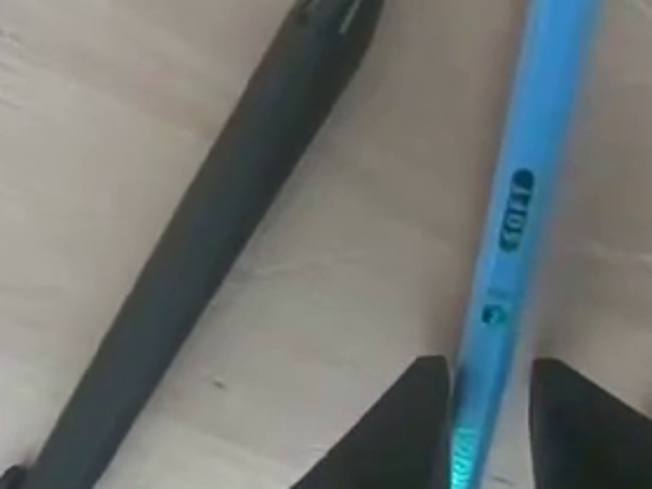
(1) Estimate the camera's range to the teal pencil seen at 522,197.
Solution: 3.7 inches
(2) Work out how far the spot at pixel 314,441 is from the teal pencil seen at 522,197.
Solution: 2.1 inches
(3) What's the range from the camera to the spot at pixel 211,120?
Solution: 4.0 inches
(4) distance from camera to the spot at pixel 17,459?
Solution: 5.3 inches
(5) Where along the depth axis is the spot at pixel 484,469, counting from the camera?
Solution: 4.4 inches
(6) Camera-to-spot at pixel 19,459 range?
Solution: 5.3 inches
